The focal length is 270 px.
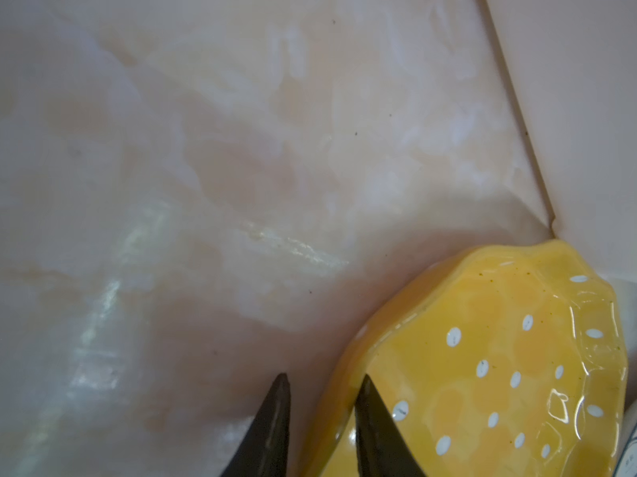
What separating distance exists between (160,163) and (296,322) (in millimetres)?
64

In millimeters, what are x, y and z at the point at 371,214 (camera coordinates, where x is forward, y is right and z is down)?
(103, 21, -9)

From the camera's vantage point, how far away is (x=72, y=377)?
0.247 ft

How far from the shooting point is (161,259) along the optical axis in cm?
8.0

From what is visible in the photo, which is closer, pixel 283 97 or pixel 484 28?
pixel 283 97

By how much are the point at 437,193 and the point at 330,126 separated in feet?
0.179

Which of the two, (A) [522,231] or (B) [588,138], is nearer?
(B) [588,138]

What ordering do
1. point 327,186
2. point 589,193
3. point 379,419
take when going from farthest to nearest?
point 589,193 > point 327,186 > point 379,419

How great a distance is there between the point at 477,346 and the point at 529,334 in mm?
36

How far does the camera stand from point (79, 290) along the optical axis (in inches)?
2.89

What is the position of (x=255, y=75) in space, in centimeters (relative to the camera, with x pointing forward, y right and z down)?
(8.3, -1.9, -4.8)

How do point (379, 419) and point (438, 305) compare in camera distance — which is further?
point (438, 305)

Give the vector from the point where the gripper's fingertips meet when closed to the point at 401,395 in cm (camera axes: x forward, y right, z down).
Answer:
(1.2, 3.2, 1.0)

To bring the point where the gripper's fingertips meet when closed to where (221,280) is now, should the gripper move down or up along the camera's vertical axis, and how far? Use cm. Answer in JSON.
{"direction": "up", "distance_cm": 3.6}

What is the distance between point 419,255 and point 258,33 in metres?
0.096

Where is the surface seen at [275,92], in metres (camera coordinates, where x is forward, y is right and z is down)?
(0.086, -0.014, -0.044)

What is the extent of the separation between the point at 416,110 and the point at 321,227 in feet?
0.193

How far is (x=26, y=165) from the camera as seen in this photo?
6.7cm

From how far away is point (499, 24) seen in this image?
11.2 cm

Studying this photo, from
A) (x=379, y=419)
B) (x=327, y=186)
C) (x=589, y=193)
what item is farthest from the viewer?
(x=589, y=193)

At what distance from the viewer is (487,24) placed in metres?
0.113

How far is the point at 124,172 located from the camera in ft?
0.243

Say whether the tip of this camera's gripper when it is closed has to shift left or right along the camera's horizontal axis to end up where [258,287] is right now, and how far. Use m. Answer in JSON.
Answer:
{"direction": "left", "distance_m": 0.022}

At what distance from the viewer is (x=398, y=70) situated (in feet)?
0.329

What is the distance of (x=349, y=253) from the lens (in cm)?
10.1

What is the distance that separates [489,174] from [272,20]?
0.356 feet

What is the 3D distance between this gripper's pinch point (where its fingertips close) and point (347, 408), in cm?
1.3
